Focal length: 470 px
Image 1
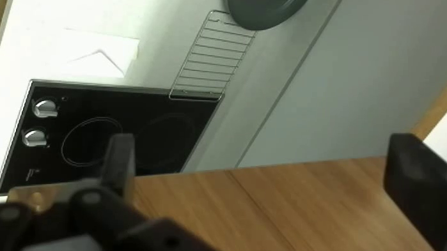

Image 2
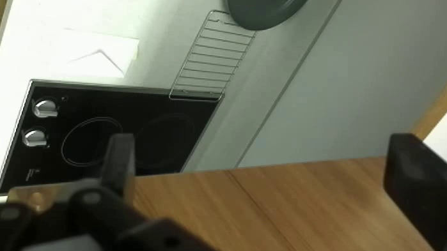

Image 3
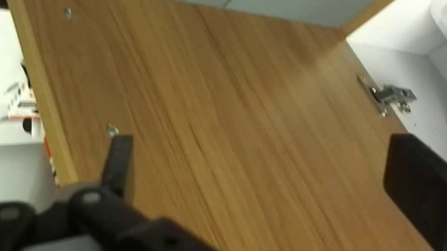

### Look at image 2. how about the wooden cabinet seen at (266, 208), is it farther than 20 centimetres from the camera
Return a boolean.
True

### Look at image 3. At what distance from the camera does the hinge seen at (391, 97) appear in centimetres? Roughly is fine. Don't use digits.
Fifty-nine centimetres.

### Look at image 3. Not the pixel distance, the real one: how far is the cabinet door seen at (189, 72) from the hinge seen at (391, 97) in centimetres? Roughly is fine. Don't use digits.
Thirty-one centimetres.

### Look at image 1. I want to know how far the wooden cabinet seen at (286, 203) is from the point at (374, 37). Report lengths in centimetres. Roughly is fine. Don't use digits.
Sixty-four centimetres.

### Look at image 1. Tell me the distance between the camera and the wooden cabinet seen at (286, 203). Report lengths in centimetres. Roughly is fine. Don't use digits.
Thirty-nine centimetres.

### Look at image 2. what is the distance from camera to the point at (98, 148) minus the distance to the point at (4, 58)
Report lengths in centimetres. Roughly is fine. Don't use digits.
Twenty-six centimetres.

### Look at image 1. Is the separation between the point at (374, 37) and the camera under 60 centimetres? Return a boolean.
False

